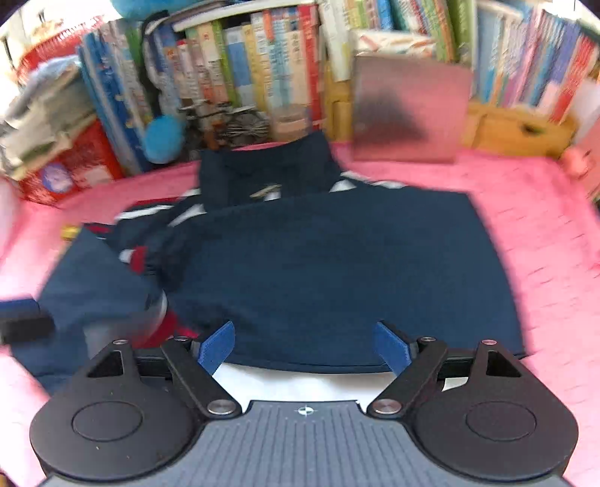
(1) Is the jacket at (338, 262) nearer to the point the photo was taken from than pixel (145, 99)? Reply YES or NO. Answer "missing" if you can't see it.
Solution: YES
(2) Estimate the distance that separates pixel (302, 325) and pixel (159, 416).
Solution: approx. 7.1 in
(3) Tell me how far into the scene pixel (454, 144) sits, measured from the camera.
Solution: approx. 13.6 in
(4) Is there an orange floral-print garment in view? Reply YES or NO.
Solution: NO
